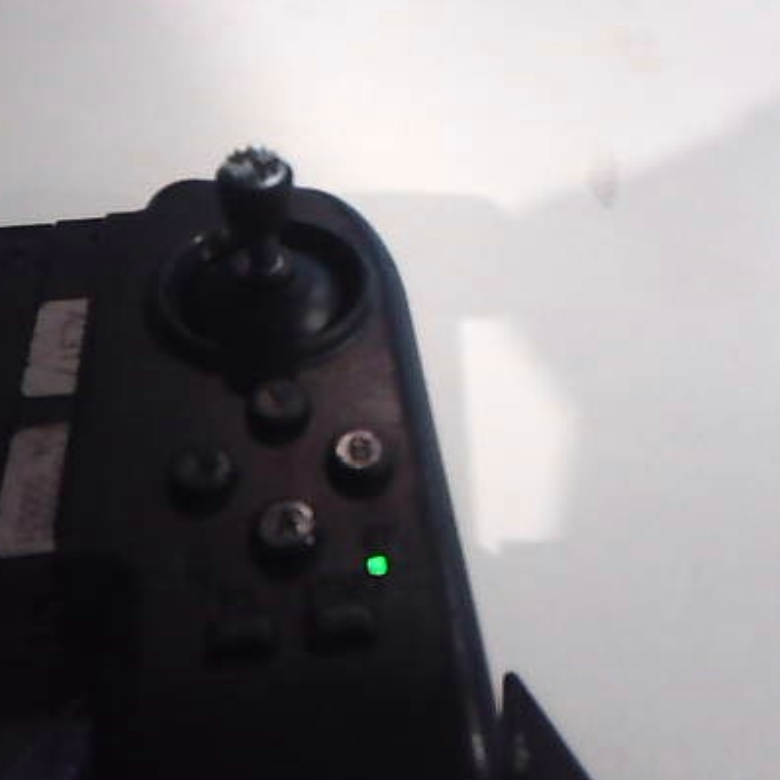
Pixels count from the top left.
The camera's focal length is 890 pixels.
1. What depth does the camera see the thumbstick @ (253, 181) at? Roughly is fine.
About 11 centimetres from the camera.
